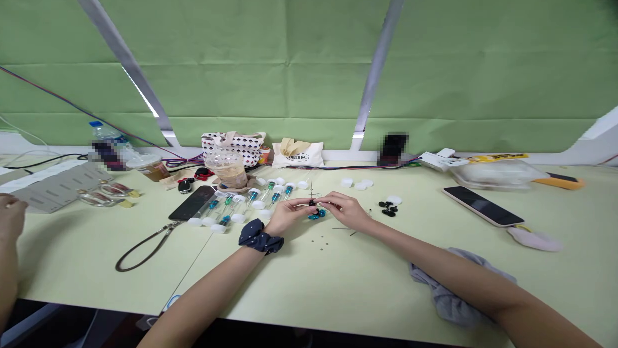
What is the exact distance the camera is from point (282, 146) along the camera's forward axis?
57.7cm

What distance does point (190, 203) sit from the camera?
0.45m

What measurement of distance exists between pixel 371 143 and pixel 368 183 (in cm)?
21.3

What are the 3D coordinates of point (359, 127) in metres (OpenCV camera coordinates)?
(0.192, -0.239, 0.631)

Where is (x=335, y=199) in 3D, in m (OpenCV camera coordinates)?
(0.054, 0.071, 0.338)

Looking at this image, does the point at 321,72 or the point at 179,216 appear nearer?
the point at 179,216

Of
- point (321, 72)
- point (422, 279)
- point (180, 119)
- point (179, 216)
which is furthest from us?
point (180, 119)

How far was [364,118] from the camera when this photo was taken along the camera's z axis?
0.61 m

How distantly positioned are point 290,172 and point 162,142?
0.58 metres

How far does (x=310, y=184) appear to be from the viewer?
20.87 inches

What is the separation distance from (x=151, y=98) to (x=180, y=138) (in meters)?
0.22

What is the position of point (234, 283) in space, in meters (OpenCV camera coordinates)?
(-0.124, 0.242, 0.253)

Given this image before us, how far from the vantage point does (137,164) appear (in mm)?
491

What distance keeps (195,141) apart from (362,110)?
0.67 meters

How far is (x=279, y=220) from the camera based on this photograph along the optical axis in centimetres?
32.5

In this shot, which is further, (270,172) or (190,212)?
(270,172)

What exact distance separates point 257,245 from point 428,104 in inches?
25.89

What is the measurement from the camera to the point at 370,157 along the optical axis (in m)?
0.66

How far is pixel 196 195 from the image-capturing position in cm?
47.7

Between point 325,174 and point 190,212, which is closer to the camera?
point 190,212

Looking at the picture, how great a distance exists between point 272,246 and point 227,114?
0.58 metres

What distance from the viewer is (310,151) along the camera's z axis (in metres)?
0.60

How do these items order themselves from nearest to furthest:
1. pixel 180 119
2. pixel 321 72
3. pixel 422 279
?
pixel 422 279 → pixel 321 72 → pixel 180 119
